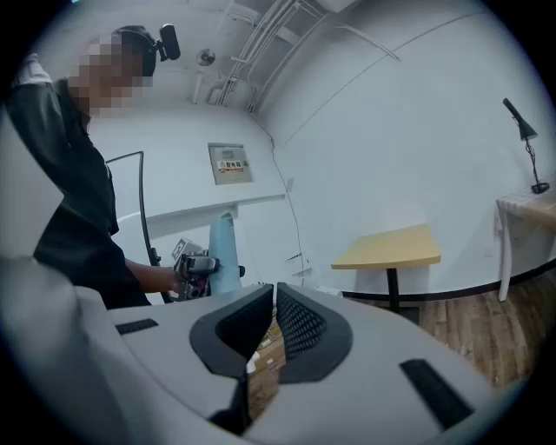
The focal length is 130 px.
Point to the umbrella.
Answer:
(224, 251)

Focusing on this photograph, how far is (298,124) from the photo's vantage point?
139.1 cm

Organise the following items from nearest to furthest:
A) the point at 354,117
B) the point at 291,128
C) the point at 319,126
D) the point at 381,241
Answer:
the point at 381,241 → the point at 354,117 → the point at 319,126 → the point at 291,128

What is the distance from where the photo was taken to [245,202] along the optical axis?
1423 mm

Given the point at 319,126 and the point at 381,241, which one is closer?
the point at 381,241

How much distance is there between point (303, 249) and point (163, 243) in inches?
63.49

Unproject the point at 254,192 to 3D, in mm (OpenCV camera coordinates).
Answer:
(-270, -331, 1467)

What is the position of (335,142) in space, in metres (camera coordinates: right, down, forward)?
(0.570, -0.792, 1.134)

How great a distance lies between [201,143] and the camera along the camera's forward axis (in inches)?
48.51

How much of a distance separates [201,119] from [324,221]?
2.002 m

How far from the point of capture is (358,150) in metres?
1.003

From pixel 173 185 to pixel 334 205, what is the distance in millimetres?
1630

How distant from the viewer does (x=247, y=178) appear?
1.493 meters

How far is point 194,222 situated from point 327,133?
5.384 feet

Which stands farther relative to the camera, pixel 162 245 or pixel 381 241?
pixel 162 245

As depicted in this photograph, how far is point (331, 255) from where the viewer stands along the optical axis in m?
1.484

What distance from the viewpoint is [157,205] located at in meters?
0.922

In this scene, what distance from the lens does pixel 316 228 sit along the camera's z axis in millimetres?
1577
